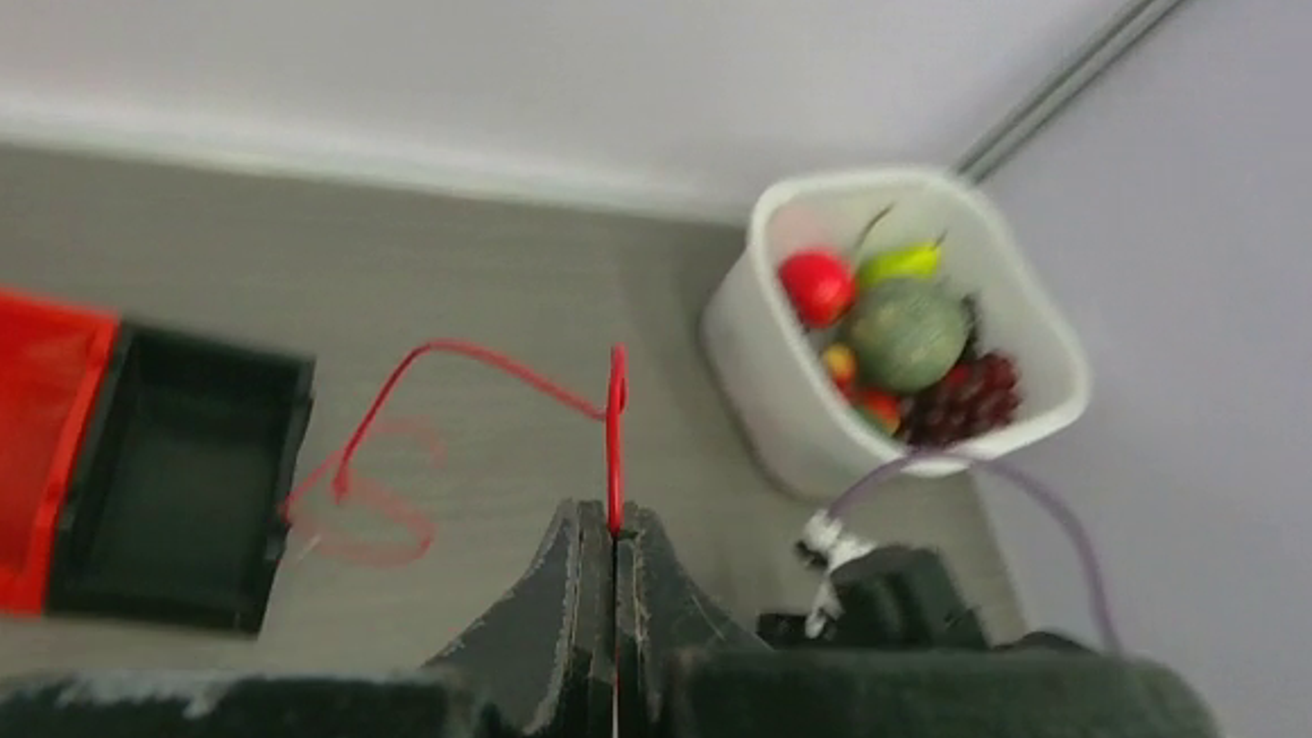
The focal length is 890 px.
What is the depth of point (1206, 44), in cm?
78.1
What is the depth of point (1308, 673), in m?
0.717
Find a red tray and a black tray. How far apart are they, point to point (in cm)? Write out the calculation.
Red tray: at (3, 367), depth ≈ 57.9 cm
Black tray: at (173, 528), depth ≈ 58.7 cm
Offset across the image ≈ 15.2 cm
Depth offset = 58.7 - 57.9 = 0.8 cm
Distance = √(offset across the image² + depth offset²) = √(15.2² + 0.8²) = 15.2 cm
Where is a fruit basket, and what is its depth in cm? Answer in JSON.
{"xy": [813, 438], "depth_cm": 73.9}
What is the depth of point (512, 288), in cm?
79.5
